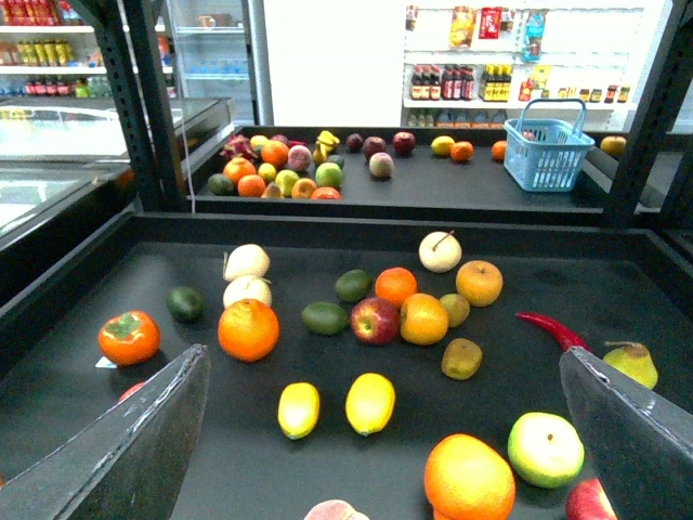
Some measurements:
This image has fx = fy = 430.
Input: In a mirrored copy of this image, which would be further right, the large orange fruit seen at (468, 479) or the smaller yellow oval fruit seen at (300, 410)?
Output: The smaller yellow oval fruit
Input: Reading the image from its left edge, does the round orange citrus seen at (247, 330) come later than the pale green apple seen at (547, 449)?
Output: No
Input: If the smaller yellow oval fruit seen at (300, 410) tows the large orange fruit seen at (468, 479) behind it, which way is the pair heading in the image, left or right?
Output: Left
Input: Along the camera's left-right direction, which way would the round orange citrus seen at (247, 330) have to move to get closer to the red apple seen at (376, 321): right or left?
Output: Right
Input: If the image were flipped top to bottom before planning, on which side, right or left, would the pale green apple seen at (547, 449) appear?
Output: Right
